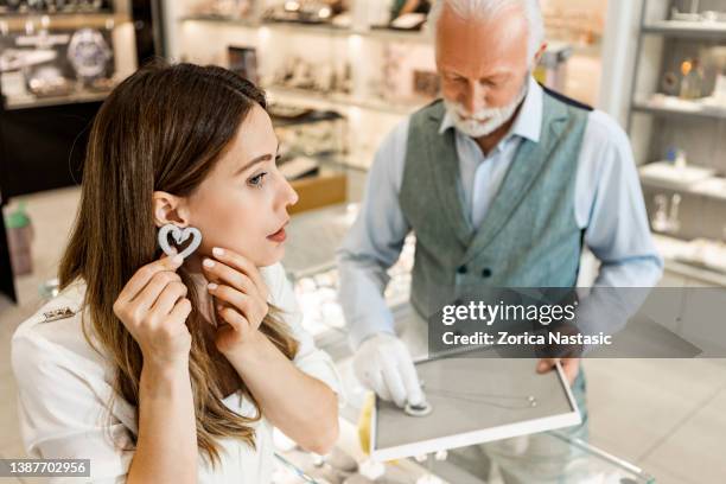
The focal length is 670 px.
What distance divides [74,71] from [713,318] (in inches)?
255

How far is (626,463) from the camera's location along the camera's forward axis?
1230 millimetres

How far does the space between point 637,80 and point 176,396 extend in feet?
12.2

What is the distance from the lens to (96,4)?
6273 mm

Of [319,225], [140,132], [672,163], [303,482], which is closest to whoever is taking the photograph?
[140,132]

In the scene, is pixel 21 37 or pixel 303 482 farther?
pixel 21 37

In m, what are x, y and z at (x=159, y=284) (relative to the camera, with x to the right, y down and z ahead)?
(-0.24, 0.05, 0.78)

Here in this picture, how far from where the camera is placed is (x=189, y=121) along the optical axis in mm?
855

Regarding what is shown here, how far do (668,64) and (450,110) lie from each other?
3.00m

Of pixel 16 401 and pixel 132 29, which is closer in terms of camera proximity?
pixel 16 401

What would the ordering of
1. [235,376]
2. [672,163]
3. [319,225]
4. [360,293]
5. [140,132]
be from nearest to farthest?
1. [140,132]
2. [235,376]
3. [360,293]
4. [672,163]
5. [319,225]

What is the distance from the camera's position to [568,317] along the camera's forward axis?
1396 mm

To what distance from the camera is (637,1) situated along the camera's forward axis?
3.66 metres

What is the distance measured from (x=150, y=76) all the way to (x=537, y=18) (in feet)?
3.07

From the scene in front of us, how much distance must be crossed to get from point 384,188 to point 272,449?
835mm

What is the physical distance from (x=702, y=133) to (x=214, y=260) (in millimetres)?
3847

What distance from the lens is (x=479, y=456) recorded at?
1.29 m

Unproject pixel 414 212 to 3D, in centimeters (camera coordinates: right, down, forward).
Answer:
(13, -7, 169)

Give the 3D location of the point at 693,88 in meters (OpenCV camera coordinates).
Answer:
(1.90, -0.88, 3.83)

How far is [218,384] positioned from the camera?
3.29 feet

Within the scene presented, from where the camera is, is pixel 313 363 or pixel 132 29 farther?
pixel 132 29

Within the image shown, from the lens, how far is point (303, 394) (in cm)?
106

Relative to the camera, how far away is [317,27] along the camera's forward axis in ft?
18.9
